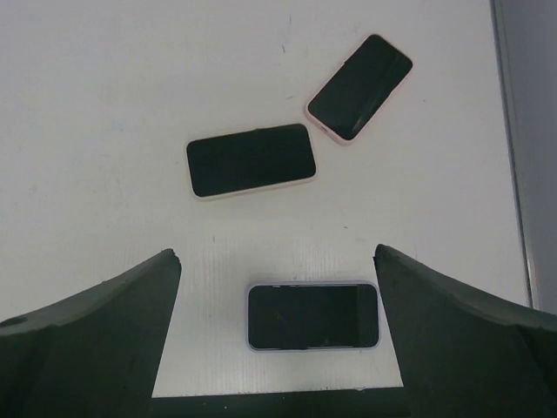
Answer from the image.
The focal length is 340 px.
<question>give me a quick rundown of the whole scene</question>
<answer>Three dark-screened phones lie spread out on a white surface, each at a different angle. Dark gripper fingers come in from the lower left and lower right, and a grey strip runs down the right edge.</answer>
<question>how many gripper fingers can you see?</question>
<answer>Two gripper fingers.</answer>
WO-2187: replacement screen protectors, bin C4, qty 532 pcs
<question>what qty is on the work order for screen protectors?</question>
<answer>532 pcs</answer>
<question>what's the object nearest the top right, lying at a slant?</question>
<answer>It looks like a smartphone with a dark screen and a pale pinkish edge.</answer>
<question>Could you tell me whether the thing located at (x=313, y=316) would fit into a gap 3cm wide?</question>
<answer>no</answer>
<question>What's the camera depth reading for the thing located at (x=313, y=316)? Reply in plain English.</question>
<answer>That's 37.6cm.</answer>
